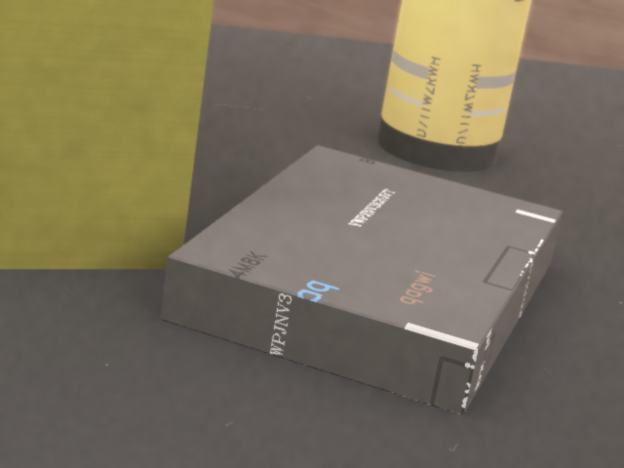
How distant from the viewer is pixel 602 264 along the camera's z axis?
63.4 centimetres

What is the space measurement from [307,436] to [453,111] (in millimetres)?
298

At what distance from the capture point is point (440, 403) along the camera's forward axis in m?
0.48

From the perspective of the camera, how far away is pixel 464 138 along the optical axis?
71.7cm

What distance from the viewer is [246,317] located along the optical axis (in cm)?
50.1

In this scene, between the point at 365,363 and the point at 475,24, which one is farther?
the point at 475,24

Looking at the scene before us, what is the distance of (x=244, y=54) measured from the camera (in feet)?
2.86

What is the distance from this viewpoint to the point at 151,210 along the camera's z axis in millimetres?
544

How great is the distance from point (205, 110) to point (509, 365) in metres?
0.29

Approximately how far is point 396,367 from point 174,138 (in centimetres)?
13.0

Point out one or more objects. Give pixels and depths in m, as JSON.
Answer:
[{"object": "box", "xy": [368, 275], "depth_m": 0.514}]

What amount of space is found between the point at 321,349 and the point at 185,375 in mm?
51

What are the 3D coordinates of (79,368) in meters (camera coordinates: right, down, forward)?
(-0.082, 0.047, 0.473)

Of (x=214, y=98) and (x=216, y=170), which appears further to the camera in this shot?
(x=214, y=98)

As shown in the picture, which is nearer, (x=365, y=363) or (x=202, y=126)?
(x=365, y=363)

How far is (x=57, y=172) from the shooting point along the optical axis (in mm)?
525

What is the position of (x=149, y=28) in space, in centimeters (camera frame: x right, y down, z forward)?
(-6.2, -7.8, 51.3)

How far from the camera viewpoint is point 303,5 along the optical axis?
324.8 centimetres
